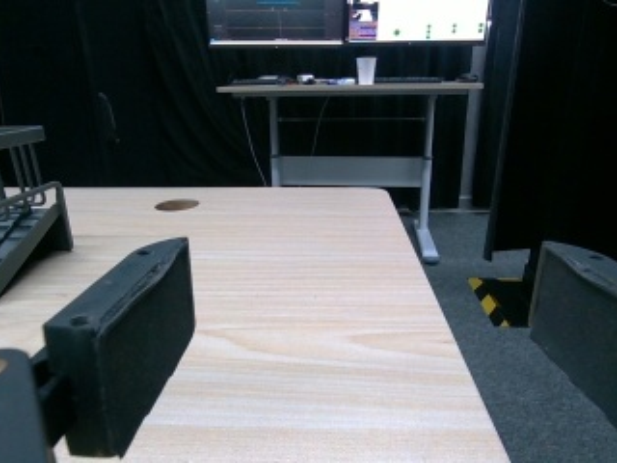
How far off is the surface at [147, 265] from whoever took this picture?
Its depth is about 8.2cm.
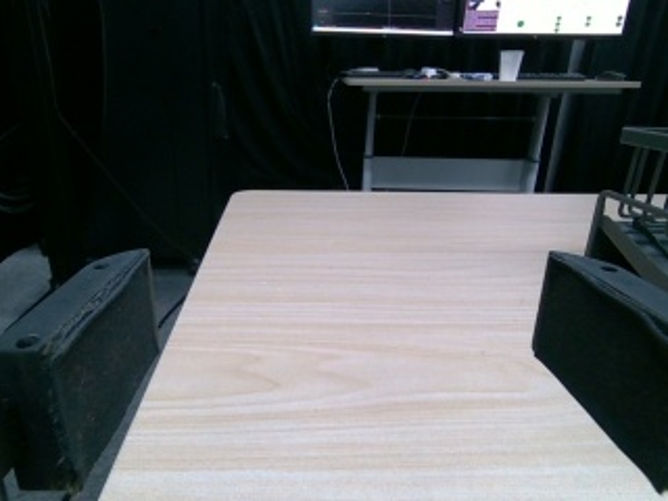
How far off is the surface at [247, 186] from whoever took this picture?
Its depth is about 231.8cm.
